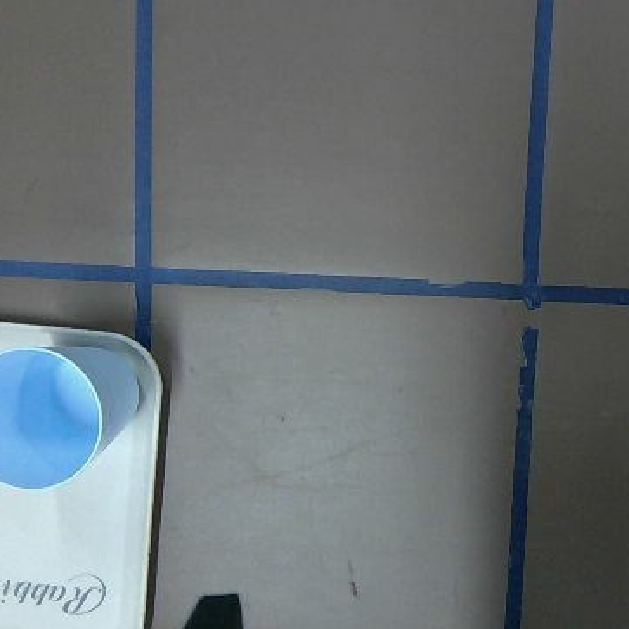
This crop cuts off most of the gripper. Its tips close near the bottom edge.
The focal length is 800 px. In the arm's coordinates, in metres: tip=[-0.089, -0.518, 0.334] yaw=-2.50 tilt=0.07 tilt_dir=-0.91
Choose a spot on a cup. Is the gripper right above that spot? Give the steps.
Cup: pixel (42, 409)
Where the gripper would land: (448, 384)
Error right in the image ~ -0.244 m
Error up in the image ~ -0.007 m
Image right, in the arm's axes = (cos(yaw), sin(yaw)) = (cos(-2.50), sin(-2.50)) = (-0.801, -0.598)
Image up, in the arm's axes = (-sin(yaw), cos(yaw)) = (0.598, -0.801)
Move = error right * image right + error up * image up = -0.244 * (-0.801, -0.598) + (-0.007) * (0.598, -0.801) = (0.191, 0.152) m
Goal = tip + move = (-0.089, -0.518) + (0.191, 0.152) = (0.102, -0.366) m
Length of the move = sqrt(0.191**2 + 0.152**2) = 0.244 m
Lined up (within 0.02 m)? 0.244 >= 0.02, so no
